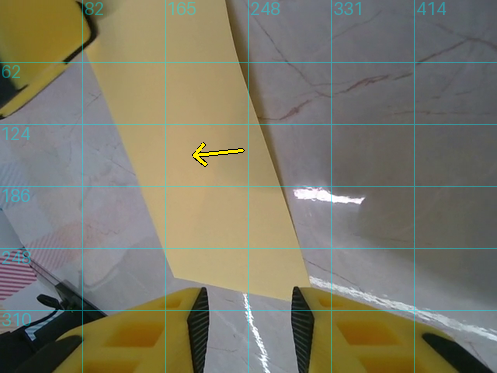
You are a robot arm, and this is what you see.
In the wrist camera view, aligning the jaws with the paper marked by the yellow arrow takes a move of 2.4 cm left and 2.4 cm up.
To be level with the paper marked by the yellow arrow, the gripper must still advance 6.2 cm.
